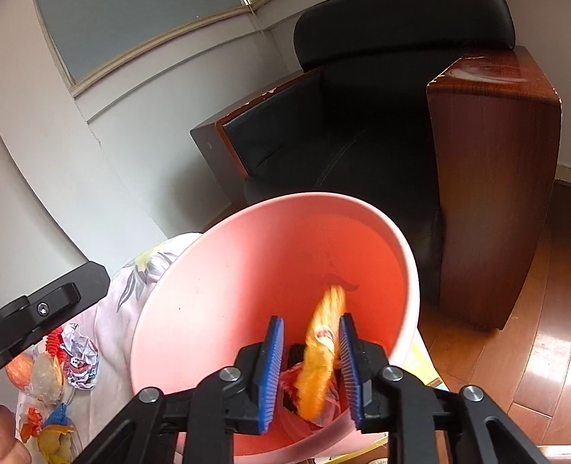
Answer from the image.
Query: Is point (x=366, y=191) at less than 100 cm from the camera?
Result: Yes
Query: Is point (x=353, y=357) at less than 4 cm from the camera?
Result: No
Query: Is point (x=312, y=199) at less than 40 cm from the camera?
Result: Yes
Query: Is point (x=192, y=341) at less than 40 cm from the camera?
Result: Yes
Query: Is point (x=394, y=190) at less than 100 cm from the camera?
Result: Yes
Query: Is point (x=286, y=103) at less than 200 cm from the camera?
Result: Yes
